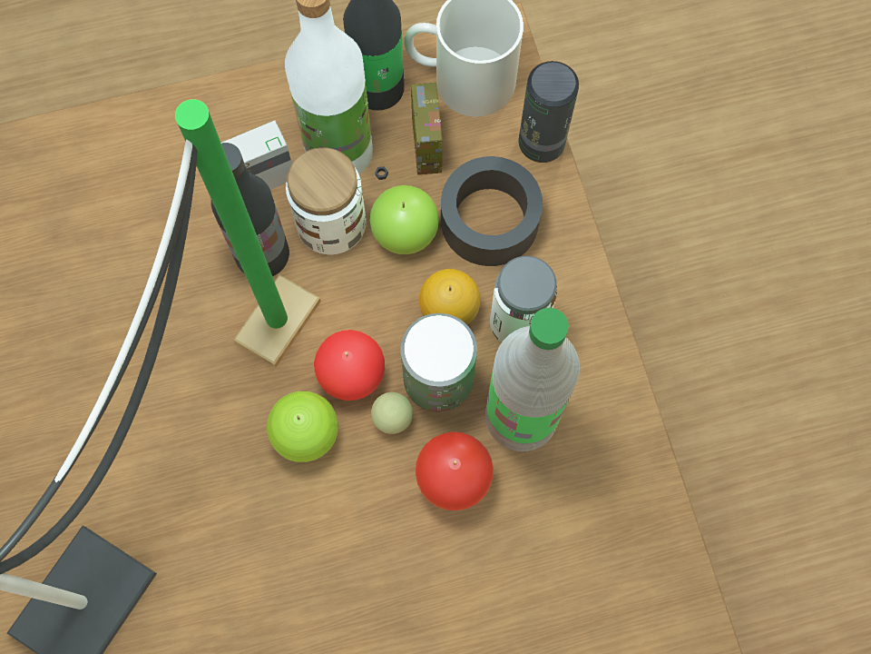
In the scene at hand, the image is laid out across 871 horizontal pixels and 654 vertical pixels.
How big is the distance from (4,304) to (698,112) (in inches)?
59.62

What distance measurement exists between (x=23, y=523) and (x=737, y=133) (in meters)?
1.75

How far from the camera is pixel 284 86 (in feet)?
4.26

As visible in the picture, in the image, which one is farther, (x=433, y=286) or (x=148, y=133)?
(x=148, y=133)

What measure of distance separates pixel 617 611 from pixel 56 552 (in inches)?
22.19

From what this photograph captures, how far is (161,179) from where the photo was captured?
126.1cm

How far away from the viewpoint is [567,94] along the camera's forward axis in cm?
114.4

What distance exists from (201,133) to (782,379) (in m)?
1.57

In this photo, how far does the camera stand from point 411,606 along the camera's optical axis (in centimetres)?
111.6

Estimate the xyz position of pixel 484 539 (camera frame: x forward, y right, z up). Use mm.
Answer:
(1137, 49, -214)

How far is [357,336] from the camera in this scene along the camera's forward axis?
1141 mm

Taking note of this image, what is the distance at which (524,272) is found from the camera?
1.09 metres

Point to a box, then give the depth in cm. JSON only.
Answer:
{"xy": [426, 128], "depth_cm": 119.3}

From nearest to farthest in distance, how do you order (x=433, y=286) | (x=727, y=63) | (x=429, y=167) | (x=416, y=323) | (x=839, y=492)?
1. (x=416, y=323)
2. (x=433, y=286)
3. (x=429, y=167)
4. (x=839, y=492)
5. (x=727, y=63)

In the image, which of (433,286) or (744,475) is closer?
(433,286)

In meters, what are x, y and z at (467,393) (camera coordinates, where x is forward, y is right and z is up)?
(1.163, 0.033, -0.069)

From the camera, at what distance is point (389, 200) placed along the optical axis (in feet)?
3.88

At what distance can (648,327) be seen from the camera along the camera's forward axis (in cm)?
213.6

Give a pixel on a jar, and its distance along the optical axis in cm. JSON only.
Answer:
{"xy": [521, 294], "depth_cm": 108.7}
